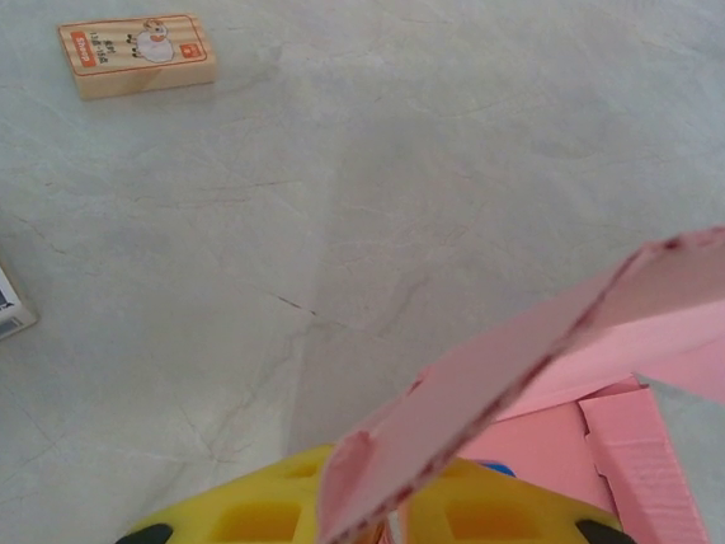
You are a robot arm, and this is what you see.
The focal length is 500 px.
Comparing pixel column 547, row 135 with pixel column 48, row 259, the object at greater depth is pixel column 547, row 135.
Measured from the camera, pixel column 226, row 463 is 19 centimetres away.
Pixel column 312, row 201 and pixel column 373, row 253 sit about 4 centimetres from each other.
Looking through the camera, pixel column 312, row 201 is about 24 centimetres away.
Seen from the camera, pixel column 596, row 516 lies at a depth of 6 centimetres.
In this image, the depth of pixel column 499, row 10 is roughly 34 centimetres.
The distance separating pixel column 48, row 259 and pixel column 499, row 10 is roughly 31 centimetres.
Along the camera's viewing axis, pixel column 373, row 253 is 24 centimetres out.
